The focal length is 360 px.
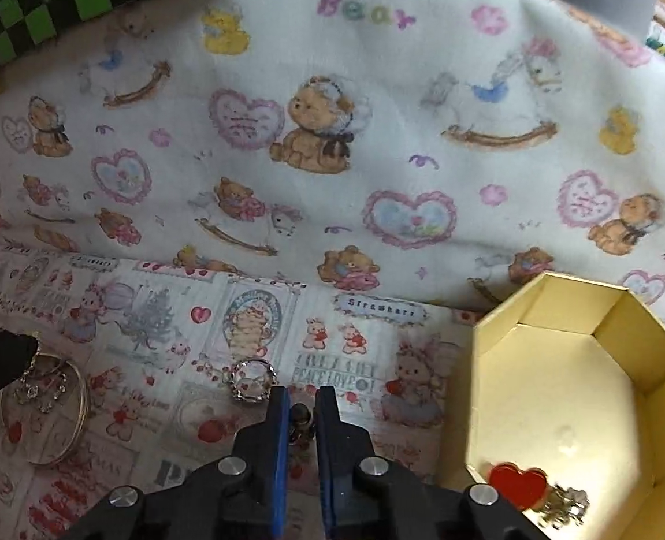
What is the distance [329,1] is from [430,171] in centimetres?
6.7

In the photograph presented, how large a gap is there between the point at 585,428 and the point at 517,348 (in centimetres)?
5.3

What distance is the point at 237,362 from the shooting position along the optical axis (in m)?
0.148

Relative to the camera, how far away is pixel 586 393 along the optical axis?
0.427 ft

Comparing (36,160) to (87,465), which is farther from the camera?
(36,160)

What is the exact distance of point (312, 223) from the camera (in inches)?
5.81

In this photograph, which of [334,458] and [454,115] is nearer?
[334,458]

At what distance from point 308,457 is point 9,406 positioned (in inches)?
6.38

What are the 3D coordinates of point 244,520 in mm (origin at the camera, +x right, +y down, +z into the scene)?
(-18, 52, 58)

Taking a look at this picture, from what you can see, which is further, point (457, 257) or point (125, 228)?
point (125, 228)

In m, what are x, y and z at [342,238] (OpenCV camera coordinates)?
(0.004, -0.014, 0.151)

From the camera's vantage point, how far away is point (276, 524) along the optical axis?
0.194 feet

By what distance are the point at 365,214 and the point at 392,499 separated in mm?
103

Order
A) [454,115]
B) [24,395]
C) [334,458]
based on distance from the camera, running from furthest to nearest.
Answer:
1. [24,395]
2. [454,115]
3. [334,458]

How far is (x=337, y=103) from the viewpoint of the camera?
0.106m

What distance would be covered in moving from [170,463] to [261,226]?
4.29 inches

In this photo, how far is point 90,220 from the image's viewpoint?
169 mm

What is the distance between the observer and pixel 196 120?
117mm

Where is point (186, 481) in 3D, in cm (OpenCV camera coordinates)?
(-3.3, 4.8, 6.5)

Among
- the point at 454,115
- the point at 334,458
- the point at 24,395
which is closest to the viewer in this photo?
the point at 334,458

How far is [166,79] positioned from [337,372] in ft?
0.439

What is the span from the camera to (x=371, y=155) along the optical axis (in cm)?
11.9

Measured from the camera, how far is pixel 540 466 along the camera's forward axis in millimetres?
110
